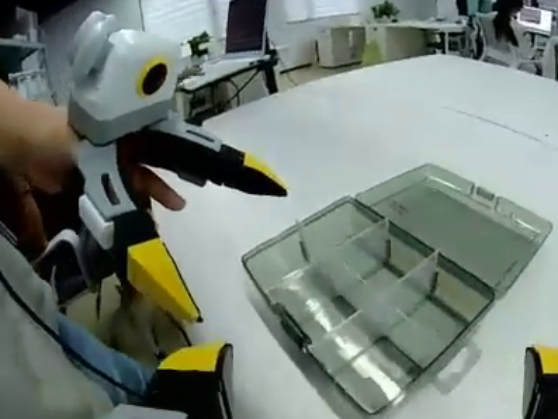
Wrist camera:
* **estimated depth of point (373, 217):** 249 mm
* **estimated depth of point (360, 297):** 234 mm
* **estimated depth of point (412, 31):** 3310 mm
